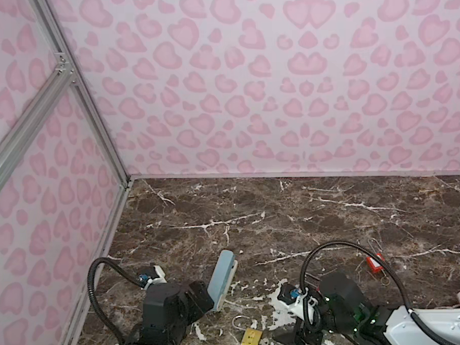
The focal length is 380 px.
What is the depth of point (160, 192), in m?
1.19
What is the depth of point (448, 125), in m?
1.13
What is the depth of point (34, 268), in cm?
85.6
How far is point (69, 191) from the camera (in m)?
1.00
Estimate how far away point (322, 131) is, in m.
1.15
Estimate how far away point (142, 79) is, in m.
1.01
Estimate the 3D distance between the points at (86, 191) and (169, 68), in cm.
41.9
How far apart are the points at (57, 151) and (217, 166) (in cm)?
46.0
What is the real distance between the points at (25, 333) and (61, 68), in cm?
61.6
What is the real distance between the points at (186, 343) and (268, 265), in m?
0.28
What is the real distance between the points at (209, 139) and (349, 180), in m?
0.46
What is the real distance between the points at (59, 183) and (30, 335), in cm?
36.0
